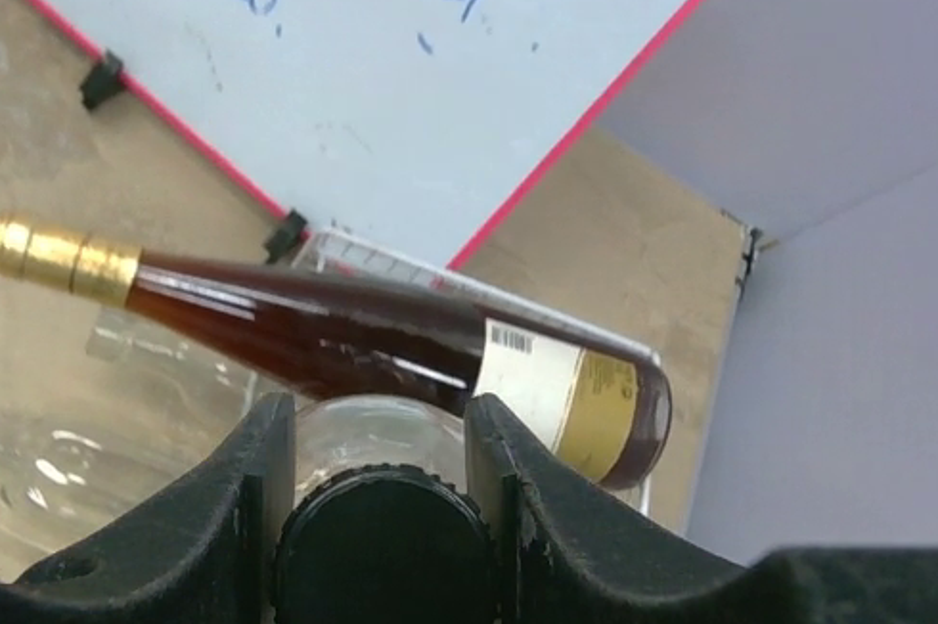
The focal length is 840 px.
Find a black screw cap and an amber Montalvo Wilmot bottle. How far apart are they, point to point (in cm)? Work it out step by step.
Black screw cap: at (385, 556), depth ~ 10.2 cm
Amber Montalvo Wilmot bottle: at (345, 335), depth ~ 37.6 cm
Offset across the image ~ 3.0 cm
Depth offset = 37.6 - 10.2 = 27.4 cm
Total distance = sqrt(offset across the image**2 + depth offset**2) = sqrt(3.0**2 + 27.4**2) = 27.6 cm
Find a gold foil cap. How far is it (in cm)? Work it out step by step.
Position in the image: (52, 255)
Edges: (52, 287), (69, 228)
Size in pixels = sqrt((69 - 52)**2 + (287 - 228)**2) = 61 px
Real size ~ 2.7 cm
Distance = focal length * real size / size in pixels = 840 * 2.7 / 61 = 37.2 cm
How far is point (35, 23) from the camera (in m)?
0.543
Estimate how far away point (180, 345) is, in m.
0.513
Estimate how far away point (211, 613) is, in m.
0.078
